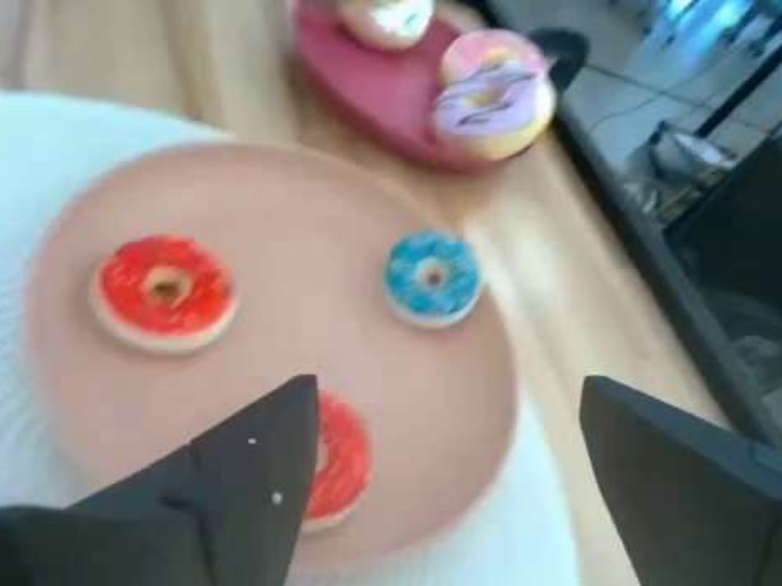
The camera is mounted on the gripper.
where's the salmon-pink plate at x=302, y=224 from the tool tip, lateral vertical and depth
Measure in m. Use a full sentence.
The gripper-frame move from the fingertips to the salmon-pink plate at x=302, y=224 is 0.062m to the left, 0.000m up and 0.169m forward.
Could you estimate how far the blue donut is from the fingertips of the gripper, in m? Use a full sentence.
The gap between the jaw tips and the blue donut is about 0.154m.
